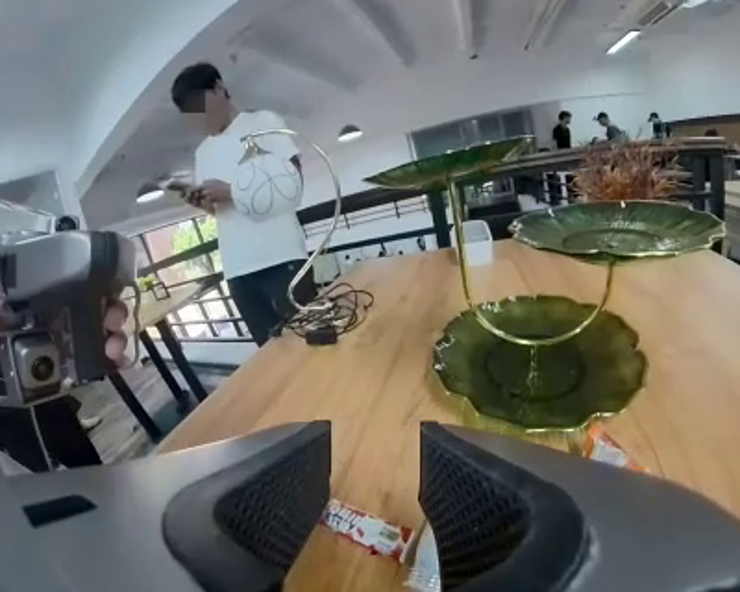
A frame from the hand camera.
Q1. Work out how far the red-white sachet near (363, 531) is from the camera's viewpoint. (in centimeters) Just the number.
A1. 18.6

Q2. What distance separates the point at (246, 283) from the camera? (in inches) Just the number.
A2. 40.5

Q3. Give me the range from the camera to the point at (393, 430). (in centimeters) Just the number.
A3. 29.4

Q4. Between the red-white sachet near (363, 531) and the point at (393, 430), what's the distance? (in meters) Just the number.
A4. 0.119

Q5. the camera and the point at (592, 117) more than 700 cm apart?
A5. Nope.

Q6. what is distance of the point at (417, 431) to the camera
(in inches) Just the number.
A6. 11.1

